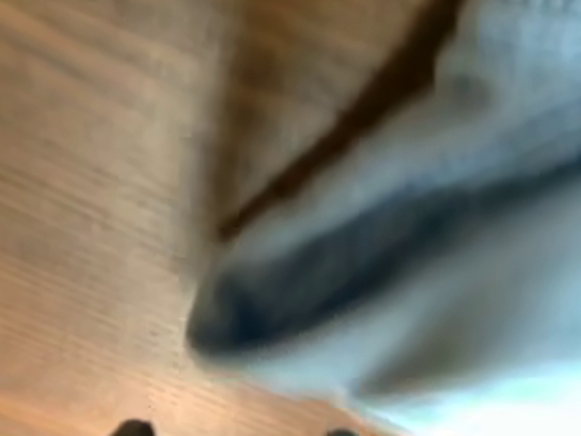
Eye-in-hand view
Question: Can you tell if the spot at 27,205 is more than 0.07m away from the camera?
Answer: yes

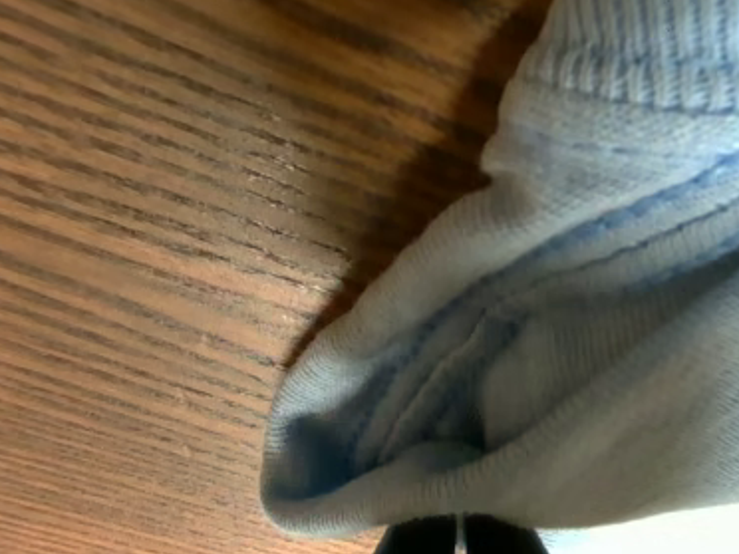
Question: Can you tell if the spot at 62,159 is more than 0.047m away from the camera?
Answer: yes

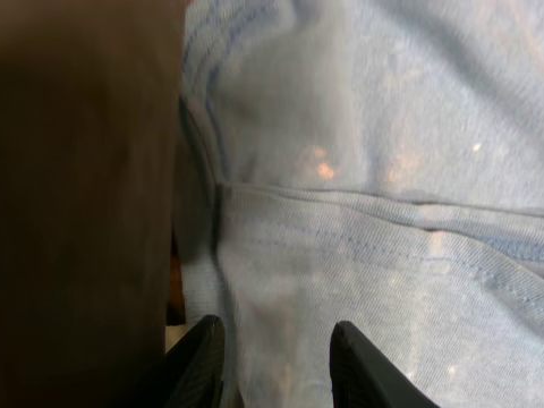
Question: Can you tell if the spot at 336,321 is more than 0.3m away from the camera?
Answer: no

